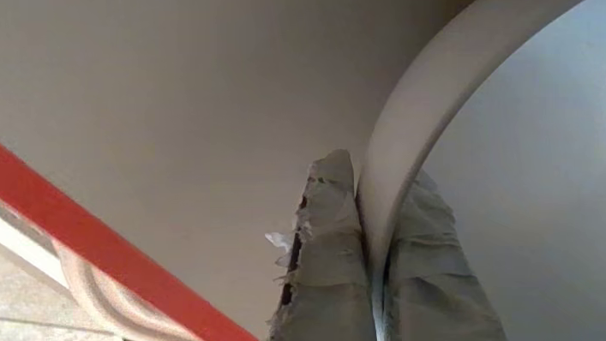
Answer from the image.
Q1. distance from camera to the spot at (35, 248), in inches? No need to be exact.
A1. It's 13 inches away.

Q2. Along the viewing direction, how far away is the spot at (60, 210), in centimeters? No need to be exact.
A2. It's roughly 13 centimeters from the lens.

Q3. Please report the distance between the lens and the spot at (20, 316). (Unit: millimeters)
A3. 600 millimeters from the camera.

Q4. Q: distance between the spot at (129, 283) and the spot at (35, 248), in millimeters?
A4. Straight line: 219 millimeters.

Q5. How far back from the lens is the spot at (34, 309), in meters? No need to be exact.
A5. The depth is 0.61 meters.

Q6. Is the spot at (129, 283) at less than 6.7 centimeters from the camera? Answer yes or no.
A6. No.

